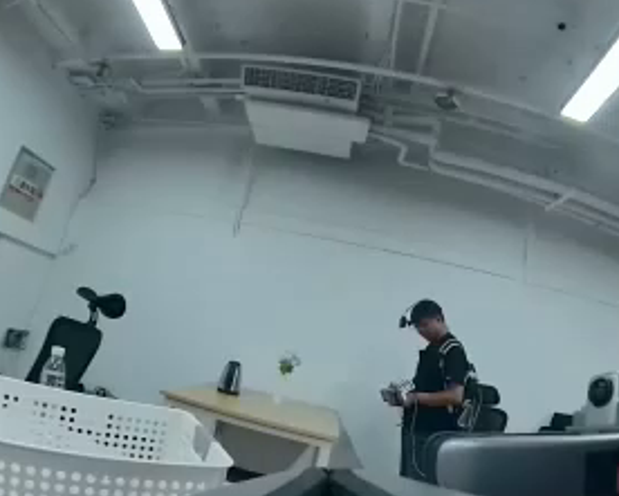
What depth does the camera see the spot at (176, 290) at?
I'd say 2.88 metres.
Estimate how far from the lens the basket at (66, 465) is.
0.26 metres, roughly.
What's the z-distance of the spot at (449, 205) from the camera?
Roughly 2.99 metres from the viewpoint.
